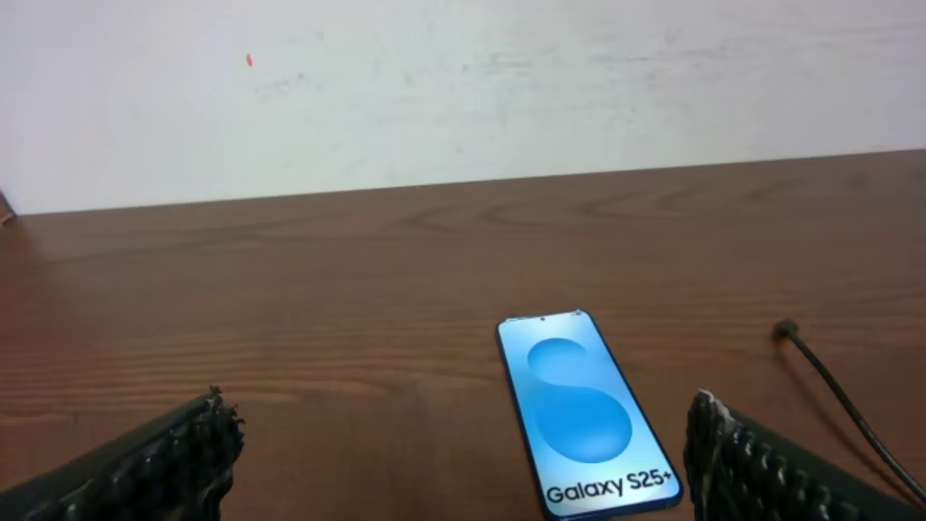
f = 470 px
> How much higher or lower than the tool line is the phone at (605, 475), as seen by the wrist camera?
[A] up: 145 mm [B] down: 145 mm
B
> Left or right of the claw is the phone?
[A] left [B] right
B
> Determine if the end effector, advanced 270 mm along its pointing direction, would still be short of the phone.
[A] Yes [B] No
B
